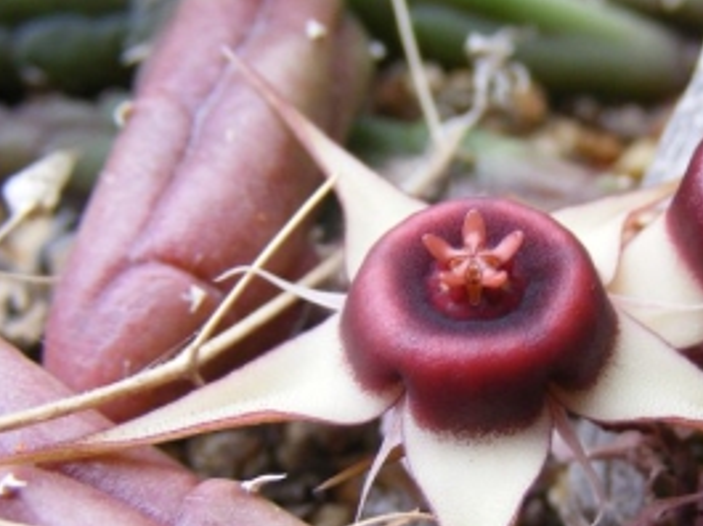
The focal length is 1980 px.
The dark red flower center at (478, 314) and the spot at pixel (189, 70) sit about 4.0 cm from each other.
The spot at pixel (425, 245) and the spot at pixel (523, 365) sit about 0.9 cm from each other.
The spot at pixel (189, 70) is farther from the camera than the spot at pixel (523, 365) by 3.2 cm.
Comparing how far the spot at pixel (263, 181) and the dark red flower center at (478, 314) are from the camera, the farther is the spot at pixel (263, 181).
